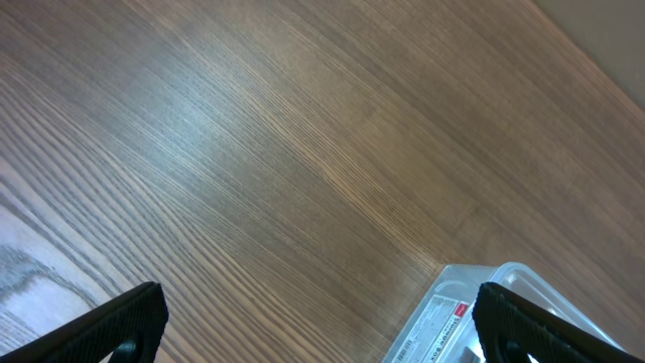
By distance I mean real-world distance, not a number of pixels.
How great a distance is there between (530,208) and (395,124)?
0.196 meters

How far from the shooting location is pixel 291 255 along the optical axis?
1.081 ft

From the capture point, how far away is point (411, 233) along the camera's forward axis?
0.359 m

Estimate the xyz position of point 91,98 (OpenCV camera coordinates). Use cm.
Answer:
(-22.4, -8.1, 31.2)

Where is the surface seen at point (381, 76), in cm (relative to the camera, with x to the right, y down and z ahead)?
(6.7, -12.3, 37.8)

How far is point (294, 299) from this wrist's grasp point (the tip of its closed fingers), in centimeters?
24.5

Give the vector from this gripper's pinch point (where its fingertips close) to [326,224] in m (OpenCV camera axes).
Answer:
(0.004, 0.010, 0.246)

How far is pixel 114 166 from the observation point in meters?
0.308

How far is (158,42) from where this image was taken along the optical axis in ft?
1.088

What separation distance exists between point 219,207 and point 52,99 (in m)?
0.185

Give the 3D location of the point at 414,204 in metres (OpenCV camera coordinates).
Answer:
(0.101, 0.024, 0.364)

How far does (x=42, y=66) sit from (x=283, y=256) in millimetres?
293

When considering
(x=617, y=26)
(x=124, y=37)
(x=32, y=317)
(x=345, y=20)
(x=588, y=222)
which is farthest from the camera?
(x=617, y=26)

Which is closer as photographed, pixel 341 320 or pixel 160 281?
pixel 160 281

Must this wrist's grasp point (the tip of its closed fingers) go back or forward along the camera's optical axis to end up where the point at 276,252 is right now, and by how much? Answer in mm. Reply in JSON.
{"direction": "forward", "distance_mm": 232}

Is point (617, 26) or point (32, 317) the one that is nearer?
point (32, 317)

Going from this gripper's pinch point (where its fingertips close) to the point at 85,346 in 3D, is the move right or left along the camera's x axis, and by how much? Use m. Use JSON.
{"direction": "left", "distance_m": 0.046}

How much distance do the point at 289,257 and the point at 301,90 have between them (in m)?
0.178

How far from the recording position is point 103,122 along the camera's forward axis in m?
0.311

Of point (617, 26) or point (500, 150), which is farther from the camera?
point (617, 26)

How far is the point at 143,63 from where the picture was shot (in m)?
0.326

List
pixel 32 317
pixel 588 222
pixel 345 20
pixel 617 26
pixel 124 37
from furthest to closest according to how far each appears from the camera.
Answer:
1. pixel 617 26
2. pixel 588 222
3. pixel 345 20
4. pixel 124 37
5. pixel 32 317

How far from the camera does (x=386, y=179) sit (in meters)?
0.361

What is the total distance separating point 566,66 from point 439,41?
18.8 cm

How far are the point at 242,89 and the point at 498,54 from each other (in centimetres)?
32.4

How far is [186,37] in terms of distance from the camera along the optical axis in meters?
0.338

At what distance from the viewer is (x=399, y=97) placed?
379 millimetres
